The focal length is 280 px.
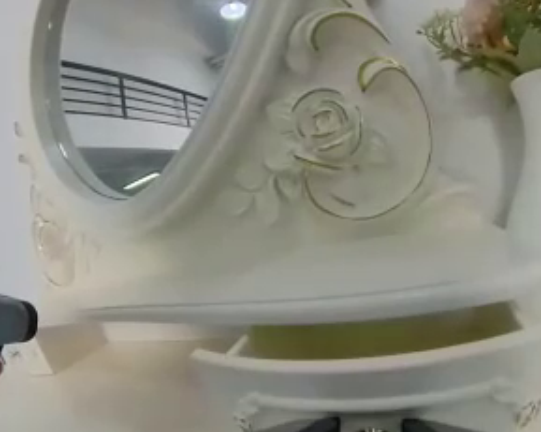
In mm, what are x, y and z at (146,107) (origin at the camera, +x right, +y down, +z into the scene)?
(-2427, -2106, 5702)

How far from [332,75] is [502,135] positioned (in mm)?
160

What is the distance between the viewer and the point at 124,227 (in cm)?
40.0

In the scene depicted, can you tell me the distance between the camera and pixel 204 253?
0.330 metres

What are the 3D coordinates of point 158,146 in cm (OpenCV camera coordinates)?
(-215.8, -133.9, 573.2)

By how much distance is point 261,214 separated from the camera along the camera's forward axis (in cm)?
28.4

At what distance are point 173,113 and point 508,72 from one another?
6572 millimetres

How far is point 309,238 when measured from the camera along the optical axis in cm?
26.3

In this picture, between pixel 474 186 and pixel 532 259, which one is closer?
pixel 532 259

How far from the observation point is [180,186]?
0.316 m

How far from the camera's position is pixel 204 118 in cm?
28.3

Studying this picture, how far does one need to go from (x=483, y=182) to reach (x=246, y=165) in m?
0.222

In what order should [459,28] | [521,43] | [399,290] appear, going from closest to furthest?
[399,290]
[521,43]
[459,28]

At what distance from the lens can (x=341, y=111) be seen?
23.5 centimetres

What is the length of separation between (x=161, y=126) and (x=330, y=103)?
20.555ft

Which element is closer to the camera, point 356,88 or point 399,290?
point 399,290

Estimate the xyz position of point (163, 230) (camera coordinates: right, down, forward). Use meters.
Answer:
(-0.129, 0.015, 0.358)

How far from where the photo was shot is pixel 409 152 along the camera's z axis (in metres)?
0.214

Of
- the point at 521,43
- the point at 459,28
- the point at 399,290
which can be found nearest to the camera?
the point at 399,290

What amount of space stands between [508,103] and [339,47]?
0.156 meters

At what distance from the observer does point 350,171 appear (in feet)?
0.776

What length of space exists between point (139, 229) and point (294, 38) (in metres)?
0.284
